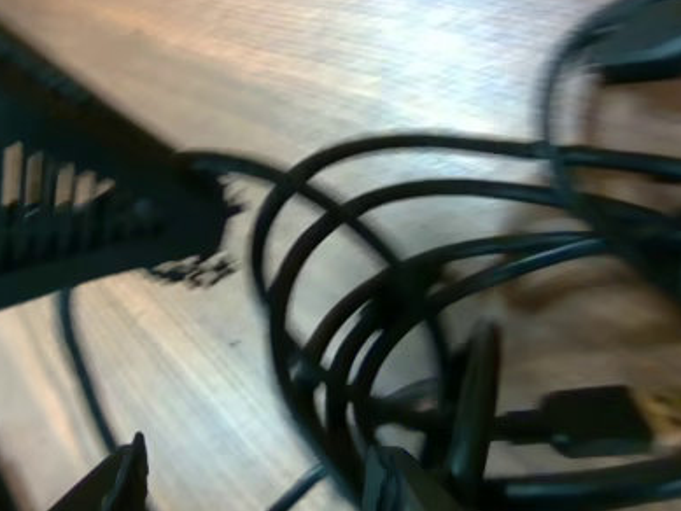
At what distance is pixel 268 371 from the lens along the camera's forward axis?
253 mm

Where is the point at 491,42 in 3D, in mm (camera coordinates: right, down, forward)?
(51, -73, 203)

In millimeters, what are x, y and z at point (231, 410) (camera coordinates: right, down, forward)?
(-52, 73, 263)

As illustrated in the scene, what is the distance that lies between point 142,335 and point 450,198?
0.20 meters

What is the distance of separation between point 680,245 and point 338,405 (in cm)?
9.5

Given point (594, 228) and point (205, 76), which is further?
point (205, 76)

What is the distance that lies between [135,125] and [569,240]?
0.403 ft

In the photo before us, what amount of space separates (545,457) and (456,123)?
0.11 metres

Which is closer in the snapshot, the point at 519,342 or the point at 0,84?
the point at 0,84

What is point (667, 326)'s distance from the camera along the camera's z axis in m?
0.16

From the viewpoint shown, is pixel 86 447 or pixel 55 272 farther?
pixel 86 447

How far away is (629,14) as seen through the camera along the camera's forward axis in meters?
0.17

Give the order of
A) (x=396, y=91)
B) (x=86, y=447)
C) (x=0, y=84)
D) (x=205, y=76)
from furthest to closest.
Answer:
(x=86, y=447), (x=205, y=76), (x=396, y=91), (x=0, y=84)

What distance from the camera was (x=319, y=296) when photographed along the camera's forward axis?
0.780 ft

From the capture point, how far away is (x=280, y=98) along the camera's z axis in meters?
0.26

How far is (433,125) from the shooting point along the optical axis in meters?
0.21

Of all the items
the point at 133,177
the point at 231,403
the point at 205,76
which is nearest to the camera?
the point at 133,177

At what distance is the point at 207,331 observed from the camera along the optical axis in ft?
0.92

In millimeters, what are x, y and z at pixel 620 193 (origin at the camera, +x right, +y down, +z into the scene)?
(79, -18, 174)

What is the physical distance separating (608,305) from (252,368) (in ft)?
0.49

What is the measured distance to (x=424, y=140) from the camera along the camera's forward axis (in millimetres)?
213

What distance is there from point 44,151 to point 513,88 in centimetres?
15.0

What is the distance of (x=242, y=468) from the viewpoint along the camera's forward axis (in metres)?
0.26
